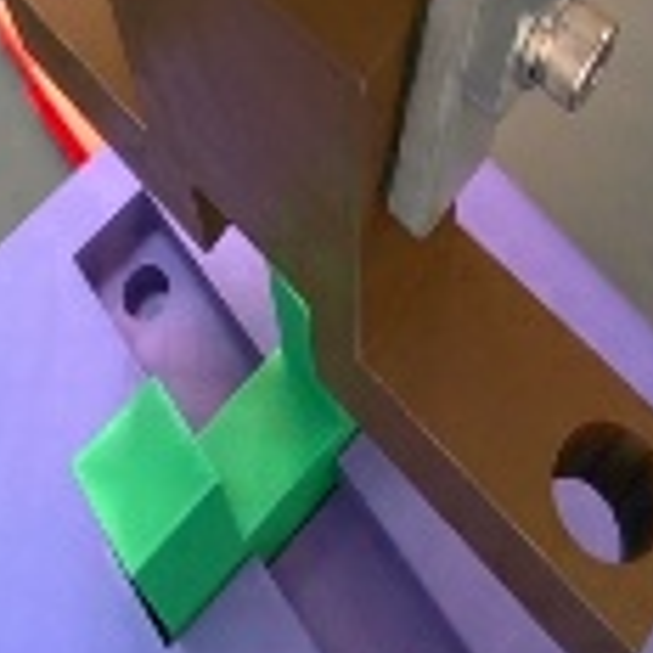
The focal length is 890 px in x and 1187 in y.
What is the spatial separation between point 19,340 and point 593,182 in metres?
0.24

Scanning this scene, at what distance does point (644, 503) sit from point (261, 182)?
98 mm

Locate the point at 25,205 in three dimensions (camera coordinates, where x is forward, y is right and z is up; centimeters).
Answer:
(39.5, -13.9, 4.2)

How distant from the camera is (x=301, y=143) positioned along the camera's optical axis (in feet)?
0.49

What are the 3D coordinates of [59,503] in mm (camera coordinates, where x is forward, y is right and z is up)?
(292, -89, -44)

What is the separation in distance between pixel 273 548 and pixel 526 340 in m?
0.13

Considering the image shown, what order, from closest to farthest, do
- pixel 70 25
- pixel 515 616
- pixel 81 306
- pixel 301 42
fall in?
pixel 301 42
pixel 70 25
pixel 515 616
pixel 81 306

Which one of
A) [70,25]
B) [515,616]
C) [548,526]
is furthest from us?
[515,616]

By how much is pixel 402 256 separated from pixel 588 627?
6.6cm

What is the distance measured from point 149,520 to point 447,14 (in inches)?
5.75

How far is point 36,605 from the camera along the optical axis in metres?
0.28

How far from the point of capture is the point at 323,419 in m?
0.29

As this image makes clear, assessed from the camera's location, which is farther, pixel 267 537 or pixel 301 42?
pixel 267 537

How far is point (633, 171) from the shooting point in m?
0.38

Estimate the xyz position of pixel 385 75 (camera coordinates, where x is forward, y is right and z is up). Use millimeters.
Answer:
(127, 8, 27)

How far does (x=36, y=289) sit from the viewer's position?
31.7cm

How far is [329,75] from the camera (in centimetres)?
12.8

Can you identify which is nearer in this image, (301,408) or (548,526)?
(548,526)

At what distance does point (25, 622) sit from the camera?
0.916 feet

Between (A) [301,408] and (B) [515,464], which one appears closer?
(B) [515,464]

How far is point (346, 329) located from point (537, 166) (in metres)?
0.22

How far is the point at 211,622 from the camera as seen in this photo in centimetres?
27.7

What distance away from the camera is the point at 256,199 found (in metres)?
0.18
